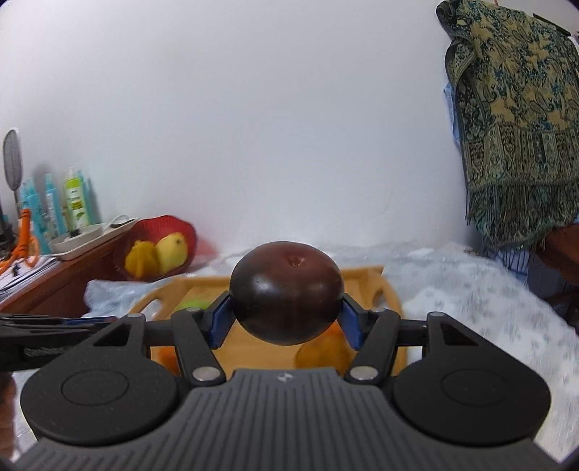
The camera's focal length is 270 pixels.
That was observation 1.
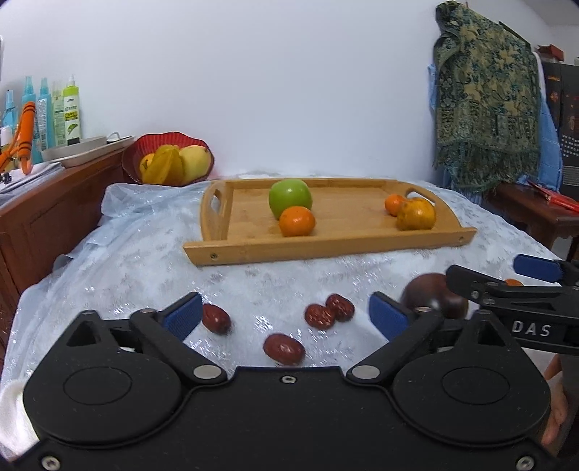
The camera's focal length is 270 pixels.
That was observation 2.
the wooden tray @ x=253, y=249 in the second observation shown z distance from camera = 10.9 inches
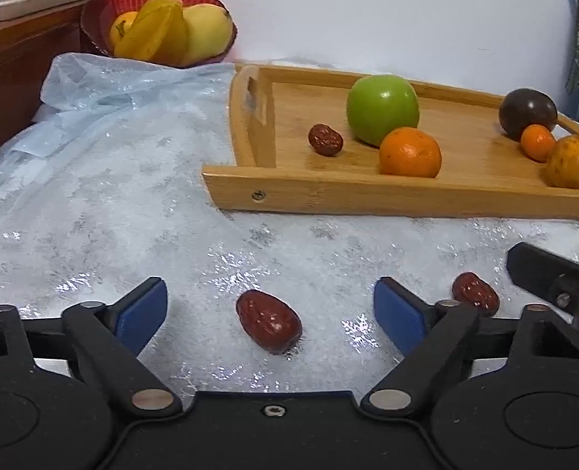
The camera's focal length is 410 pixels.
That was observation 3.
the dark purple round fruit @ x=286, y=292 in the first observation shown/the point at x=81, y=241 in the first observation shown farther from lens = the point at x=81, y=241 in the first observation shown
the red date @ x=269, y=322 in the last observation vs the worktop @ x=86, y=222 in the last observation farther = the worktop
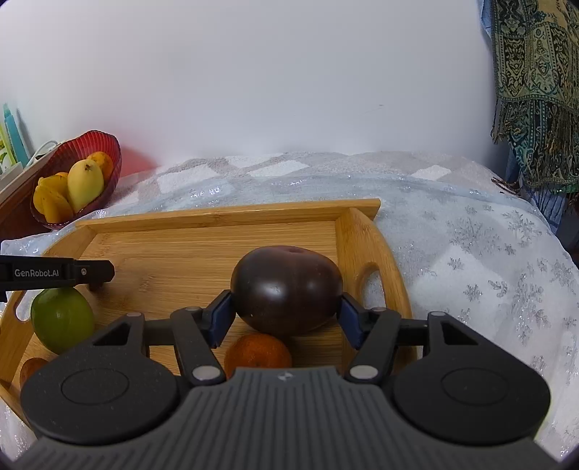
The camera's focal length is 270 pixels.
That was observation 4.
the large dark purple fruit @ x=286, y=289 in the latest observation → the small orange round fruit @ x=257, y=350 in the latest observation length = 1.6 inches
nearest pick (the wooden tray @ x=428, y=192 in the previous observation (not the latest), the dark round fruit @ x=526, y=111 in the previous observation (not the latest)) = the wooden tray
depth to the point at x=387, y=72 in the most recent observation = 14.9 inches
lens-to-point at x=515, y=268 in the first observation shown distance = 18.6 inches
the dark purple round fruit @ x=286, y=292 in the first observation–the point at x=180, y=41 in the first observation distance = 30.8 inches
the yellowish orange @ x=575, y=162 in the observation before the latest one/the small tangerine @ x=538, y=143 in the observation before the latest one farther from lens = the small tangerine
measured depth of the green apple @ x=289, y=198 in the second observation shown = 13.7 inches
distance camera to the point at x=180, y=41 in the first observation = 22.6 inches
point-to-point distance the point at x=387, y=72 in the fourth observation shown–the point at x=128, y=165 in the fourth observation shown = 22.3 inches
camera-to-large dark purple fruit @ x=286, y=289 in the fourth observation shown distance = 4.5 inches
